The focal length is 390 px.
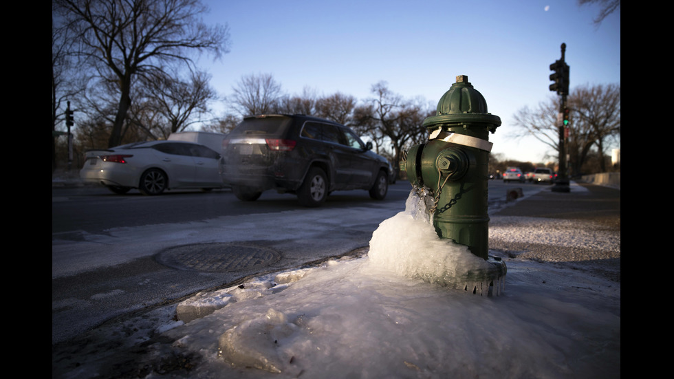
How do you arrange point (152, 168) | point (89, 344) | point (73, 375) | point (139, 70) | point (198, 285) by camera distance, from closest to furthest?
point (73, 375) < point (89, 344) < point (198, 285) < point (152, 168) < point (139, 70)

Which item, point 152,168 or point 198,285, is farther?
point 152,168

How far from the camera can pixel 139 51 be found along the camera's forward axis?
23422 mm

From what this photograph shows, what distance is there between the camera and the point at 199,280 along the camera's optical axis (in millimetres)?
2791

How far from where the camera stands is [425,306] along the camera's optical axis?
185cm

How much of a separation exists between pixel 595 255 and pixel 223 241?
11.9ft

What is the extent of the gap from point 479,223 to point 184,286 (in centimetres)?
193

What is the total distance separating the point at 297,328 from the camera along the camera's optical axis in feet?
5.46

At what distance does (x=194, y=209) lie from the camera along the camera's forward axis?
684 cm

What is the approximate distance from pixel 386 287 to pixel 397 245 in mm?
296

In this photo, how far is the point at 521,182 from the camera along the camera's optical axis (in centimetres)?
3934

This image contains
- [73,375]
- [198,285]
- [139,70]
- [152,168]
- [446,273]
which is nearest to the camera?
[73,375]

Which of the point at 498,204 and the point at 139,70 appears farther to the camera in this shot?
the point at 139,70

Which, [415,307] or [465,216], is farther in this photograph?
[465,216]

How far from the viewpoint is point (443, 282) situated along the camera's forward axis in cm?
212

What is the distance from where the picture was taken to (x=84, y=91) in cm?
2897

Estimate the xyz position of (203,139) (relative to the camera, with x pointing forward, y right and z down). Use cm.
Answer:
(1510, -510, -190)

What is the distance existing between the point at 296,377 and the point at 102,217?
5350mm

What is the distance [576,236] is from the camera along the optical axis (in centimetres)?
471

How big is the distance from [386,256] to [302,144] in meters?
5.21

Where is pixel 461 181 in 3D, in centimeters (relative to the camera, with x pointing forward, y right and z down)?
(220, 70, -4)

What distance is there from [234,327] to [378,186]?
27.6ft

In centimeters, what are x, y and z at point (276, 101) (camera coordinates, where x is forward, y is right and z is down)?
(4528, -691, -1011)
